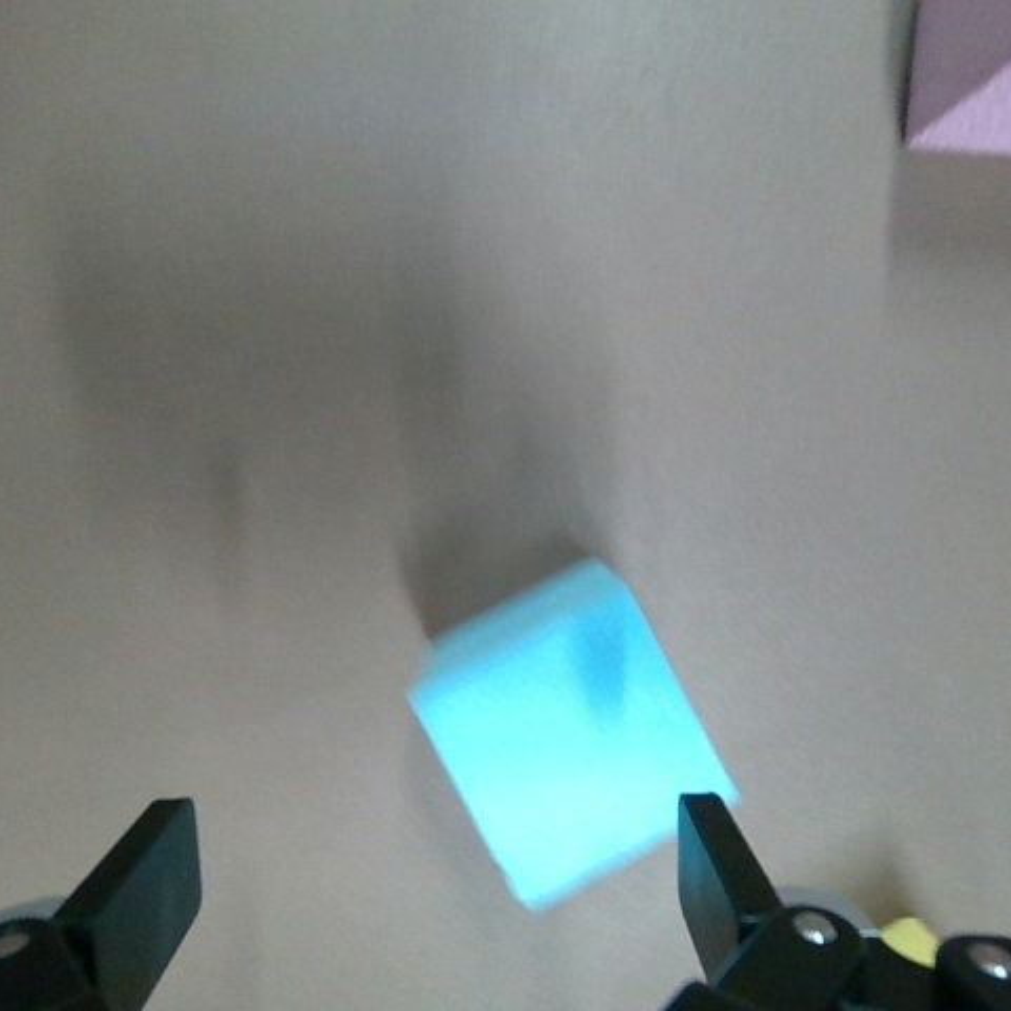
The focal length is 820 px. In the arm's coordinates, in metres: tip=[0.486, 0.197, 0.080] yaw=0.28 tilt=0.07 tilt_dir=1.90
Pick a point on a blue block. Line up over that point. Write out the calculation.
Blue block: pixel (561, 725)
Spot straight below the gripper: (445, 765)
Error right in the image ≈ 0.026 m
Error up in the image ≈ 0.008 m
Image right, in the arm's axes = (cos(yaw), sin(yaw)) = (cos(0.28), sin(0.28)) = (0.961, 0.276)
Image up, in the arm's axes = (-sin(yaw), cos(yaw)) = (-0.276, 0.961)
Move = error right * image right + error up * image up = 0.026 * (0.961, 0.276) + 0.008 * (-0.276, 0.961) = (0.023, 0.015) m
Target = tip + move = (0.486, 0.197) + (0.023, 0.015) = (0.509, 0.212) m
Distance to move = sqrt(0.023^2 + 0.015^2) = 0.027 m
Lined up before the move (within 0.02 m)? 0.027 >= 0.02, so no
